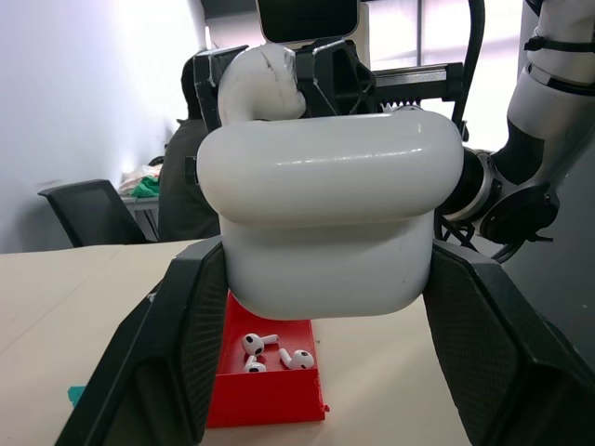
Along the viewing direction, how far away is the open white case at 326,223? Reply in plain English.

It's 7.7 cm away.

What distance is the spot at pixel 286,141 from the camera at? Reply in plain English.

It's about 7.3 cm away.

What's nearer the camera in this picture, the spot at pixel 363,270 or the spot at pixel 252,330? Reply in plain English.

I'd say the spot at pixel 363,270.

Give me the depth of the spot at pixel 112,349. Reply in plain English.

Around 6.2 cm.

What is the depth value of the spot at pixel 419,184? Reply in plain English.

Its depth is about 7.1 cm.

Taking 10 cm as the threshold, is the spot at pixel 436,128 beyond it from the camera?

no

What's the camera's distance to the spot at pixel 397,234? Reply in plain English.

It's about 8.0 cm away.

